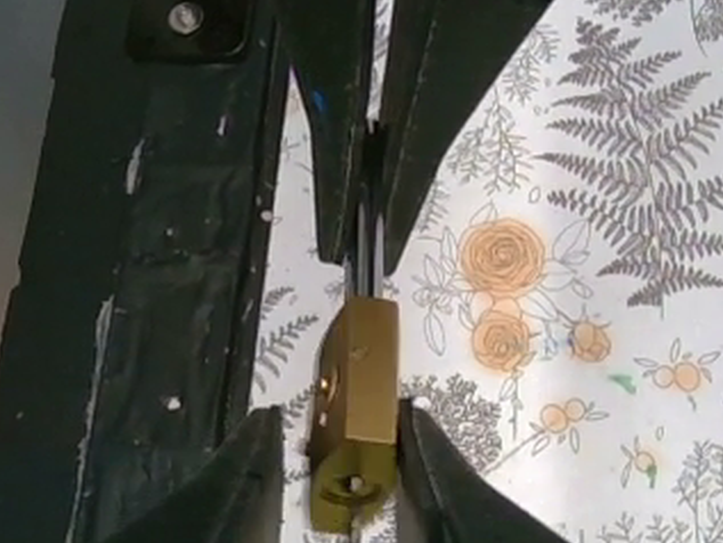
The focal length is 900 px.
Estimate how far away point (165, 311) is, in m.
0.44
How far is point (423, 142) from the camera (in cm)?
15.3
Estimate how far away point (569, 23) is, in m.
0.46
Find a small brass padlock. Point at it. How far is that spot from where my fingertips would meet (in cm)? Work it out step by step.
Where the fingertips would meet: pixel (339, 426), depth ≈ 14.9 cm
Small brass padlock: pixel (354, 404), depth ≈ 12.8 cm
Forward = object depth - fingertip depth = 12.8 - 14.9 = -2.1 cm
Right of the fingertips ≈ 0.2 cm
Down from the fingertips ≈ -0.6 cm
Straight-line distance = √(forward² + right² + down²) = √((-2.1)² + 0.2² + (-0.6)²) = 2.2 cm
